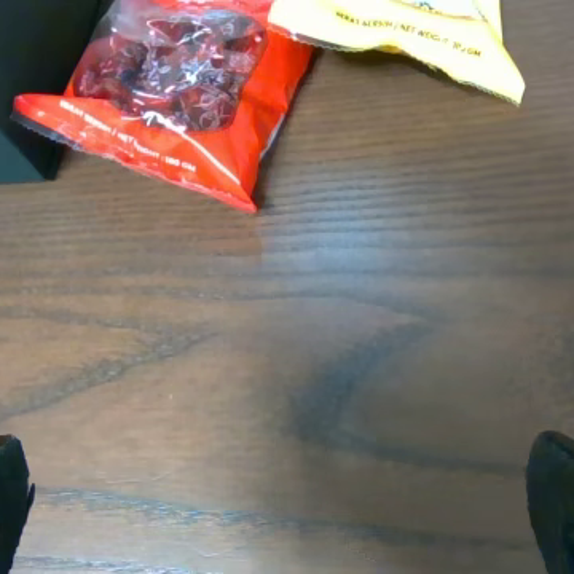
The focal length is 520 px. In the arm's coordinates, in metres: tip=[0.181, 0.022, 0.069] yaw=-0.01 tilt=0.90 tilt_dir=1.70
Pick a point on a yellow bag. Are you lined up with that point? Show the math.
Yellow bag: pixel (442, 31)
Going straight down, the gripper lands at: (312, 503)
Error right in the image ≈ 0.061 m
Error up in the image ≈ 0.176 m
Image right, in the arm's axes = (cos(yaw), sin(yaw)) = (cos(-0.01), sin(-0.01)) = (1.000, -0.010)
Image up, in the arm's axes = (-sin(yaw), cos(yaw)) = (0.010, 1.000)
Move = error right × image right + error up × image up = 0.061 × (1.000, -0.010) + 0.176 × (0.010, 1.000) = (0.063, 0.175) m
Target = tip + move = (0.181, 0.022) + (0.063, 0.175) = (0.244, 0.197) m
Length of the move = √(0.063² + 0.175²) = 0.186 m
Lined up (within 0.02 m)? 0.186 ≥ 0.02, so no
